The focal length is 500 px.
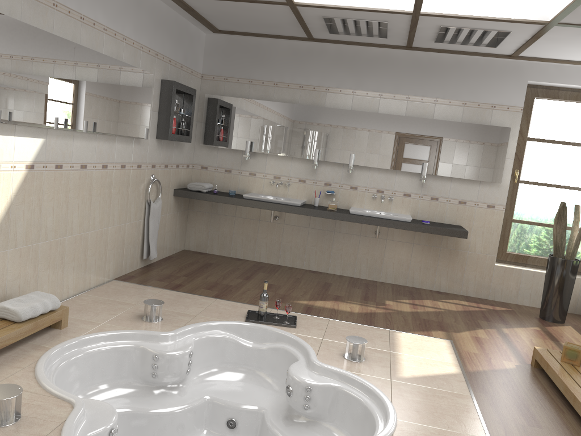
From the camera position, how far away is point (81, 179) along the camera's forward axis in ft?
12.8

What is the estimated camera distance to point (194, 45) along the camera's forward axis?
5.66 m

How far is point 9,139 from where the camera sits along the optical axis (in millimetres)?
3097

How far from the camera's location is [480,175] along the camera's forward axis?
17.9 ft

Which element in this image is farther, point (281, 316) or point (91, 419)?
point (281, 316)

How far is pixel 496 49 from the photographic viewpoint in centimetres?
495

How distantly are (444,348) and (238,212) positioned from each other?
3039 mm

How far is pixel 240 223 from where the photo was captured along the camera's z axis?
6.09 meters

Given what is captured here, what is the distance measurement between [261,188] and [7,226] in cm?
318

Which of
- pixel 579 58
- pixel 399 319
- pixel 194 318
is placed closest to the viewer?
pixel 194 318

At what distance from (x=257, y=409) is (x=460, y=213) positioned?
10.9 ft

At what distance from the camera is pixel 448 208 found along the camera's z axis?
18.5 feet

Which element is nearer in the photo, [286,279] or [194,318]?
[194,318]

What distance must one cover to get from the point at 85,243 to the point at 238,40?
3072mm

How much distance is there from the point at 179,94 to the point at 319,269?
2.54m

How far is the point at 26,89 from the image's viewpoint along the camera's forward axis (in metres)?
3.06

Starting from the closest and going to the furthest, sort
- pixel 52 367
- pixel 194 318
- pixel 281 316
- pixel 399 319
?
pixel 52 367, pixel 194 318, pixel 281 316, pixel 399 319

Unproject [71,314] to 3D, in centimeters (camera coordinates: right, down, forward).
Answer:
(-157, 70, 362)

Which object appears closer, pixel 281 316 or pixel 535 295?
pixel 281 316

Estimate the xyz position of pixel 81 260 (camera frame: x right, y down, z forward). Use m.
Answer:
(-1.68, 0.34, 4.06)

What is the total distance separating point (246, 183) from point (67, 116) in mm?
2750

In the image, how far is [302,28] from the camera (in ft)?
16.5

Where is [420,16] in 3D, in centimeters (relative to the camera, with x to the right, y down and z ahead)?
(109, -169, 421)
